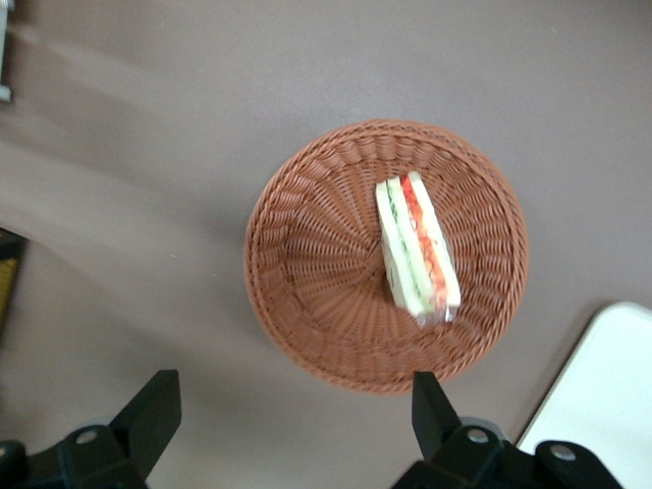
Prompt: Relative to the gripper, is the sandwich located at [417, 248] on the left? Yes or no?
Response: no

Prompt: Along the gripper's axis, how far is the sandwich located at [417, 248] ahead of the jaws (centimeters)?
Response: 20.5

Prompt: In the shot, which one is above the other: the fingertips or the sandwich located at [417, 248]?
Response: the sandwich located at [417, 248]

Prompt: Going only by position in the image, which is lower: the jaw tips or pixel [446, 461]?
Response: pixel [446, 461]

